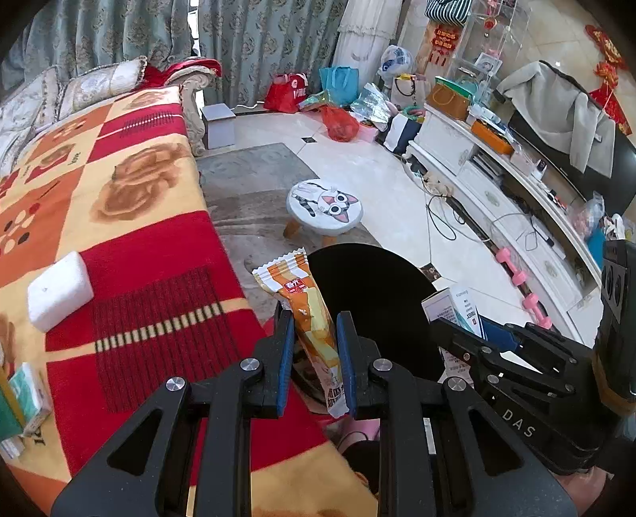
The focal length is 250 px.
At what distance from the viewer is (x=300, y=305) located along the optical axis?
0.379 feet

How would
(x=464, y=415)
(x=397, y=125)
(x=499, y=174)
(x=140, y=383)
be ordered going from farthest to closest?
(x=397, y=125) → (x=499, y=174) → (x=140, y=383) → (x=464, y=415)

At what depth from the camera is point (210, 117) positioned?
3.699 ft

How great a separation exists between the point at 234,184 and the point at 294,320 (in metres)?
1.088

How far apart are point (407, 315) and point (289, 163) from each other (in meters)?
1.148

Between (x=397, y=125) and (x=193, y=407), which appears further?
(x=397, y=125)

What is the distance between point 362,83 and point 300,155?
1.073 meters

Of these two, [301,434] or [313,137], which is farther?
[313,137]

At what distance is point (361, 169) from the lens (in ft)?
4.533

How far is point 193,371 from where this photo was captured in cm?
16.5

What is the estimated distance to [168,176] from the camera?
30.0 cm

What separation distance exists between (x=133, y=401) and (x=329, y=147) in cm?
161.0

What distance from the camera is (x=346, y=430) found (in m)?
0.515

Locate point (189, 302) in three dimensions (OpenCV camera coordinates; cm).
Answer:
(-11.7, 4.0, 20.1)

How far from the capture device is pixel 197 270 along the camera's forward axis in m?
0.222

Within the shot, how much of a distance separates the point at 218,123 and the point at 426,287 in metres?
1.359

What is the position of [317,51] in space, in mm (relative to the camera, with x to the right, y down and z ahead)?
(4, -1851, 1628)

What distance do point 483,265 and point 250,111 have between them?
1982 millimetres

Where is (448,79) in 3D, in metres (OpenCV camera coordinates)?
(0.920, -1.257, 1.202)

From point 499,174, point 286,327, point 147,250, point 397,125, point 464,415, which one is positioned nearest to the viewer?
point 464,415

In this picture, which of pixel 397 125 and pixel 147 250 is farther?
pixel 397 125

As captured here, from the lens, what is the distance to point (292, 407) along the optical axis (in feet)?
0.552

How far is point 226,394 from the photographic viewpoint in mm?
60
